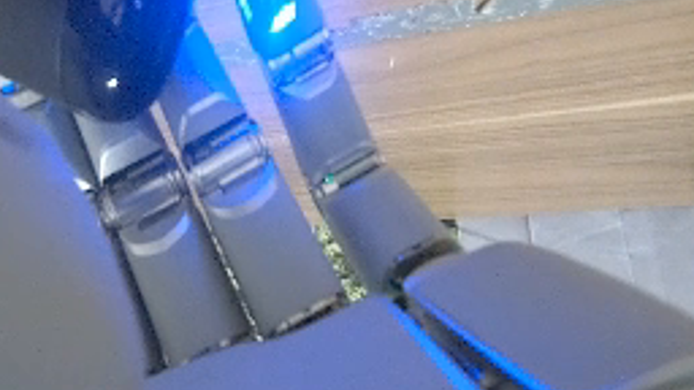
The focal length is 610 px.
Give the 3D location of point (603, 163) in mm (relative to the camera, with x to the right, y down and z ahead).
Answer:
(137, -16, 390)

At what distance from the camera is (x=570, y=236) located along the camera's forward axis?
1.560 ft

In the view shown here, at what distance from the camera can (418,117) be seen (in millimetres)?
326

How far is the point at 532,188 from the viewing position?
1.401 ft

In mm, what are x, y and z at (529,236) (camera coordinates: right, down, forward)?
(123, 27, 480)

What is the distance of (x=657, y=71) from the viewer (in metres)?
0.293

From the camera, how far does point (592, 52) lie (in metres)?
0.277

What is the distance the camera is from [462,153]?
368mm

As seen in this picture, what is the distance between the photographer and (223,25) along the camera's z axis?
236mm

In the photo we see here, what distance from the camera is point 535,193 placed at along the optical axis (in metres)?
0.437

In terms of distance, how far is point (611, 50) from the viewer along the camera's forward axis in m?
0.276
